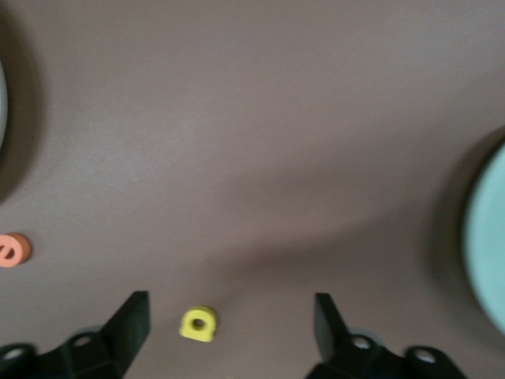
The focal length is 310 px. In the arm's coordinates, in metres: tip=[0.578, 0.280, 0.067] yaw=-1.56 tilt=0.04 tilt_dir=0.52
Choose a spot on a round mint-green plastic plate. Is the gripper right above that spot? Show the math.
Round mint-green plastic plate: pixel (484, 219)
Spot straight below the gripper: (241, 259)
Offset right in the image ~ 0.181 m
Offset up in the image ~ 0.032 m
Image right, in the arm's axes = (cos(yaw), sin(yaw)) = (cos(-1.56), sin(-1.56)) = (0.011, -1.000)
Image up, in the arm's axes = (-sin(yaw), cos(yaw)) = (1.000, 0.011)
Move = offset right * image right + offset up * image up = 0.181 * (0.011, -1.000) + 0.032 * (1.000, 0.011) = (0.034, -0.181) m
New position = tip + move = (0.578, 0.280) + (0.034, -0.181) = (0.612, 0.099) m
Length of the move = sqrt(0.034**2 + (-0.181)**2) = 0.184 m
Lined up (within 0.02 m)? 0.184 >= 0.02, so no
